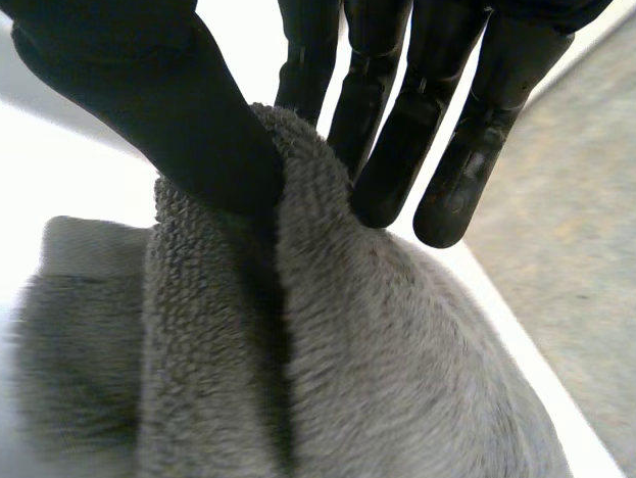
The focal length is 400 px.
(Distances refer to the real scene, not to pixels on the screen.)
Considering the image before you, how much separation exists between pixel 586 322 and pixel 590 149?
0.289 meters

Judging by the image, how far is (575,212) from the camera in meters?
0.648

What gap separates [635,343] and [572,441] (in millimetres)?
190

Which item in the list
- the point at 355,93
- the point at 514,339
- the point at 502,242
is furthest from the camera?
the point at 502,242

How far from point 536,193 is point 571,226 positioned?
0.295ft

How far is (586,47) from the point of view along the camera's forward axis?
0.719 metres

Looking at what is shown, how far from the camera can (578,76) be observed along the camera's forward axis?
0.728 m

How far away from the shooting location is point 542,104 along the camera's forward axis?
2.495 ft

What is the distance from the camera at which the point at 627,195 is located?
1.969ft

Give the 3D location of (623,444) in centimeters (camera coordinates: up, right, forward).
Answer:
(-25.9, 38.5, 50.5)

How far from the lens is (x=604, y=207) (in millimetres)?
617

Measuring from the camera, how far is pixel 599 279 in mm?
587

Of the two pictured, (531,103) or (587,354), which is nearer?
(587,354)

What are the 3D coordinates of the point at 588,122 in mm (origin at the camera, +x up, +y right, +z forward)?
(201, 464, 684)

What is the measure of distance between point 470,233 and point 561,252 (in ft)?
0.563

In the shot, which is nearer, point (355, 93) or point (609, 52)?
point (355, 93)

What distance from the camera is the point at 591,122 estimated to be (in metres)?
0.679

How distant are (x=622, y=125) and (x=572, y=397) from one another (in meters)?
0.435

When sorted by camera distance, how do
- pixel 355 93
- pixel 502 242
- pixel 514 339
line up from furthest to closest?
pixel 502 242 → pixel 514 339 → pixel 355 93

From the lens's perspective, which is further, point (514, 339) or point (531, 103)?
point (531, 103)

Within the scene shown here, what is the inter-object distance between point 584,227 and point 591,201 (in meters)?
0.044

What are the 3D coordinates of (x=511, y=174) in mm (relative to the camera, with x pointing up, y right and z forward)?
(123, 367, 757)

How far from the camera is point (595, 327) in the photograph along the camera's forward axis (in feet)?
1.873
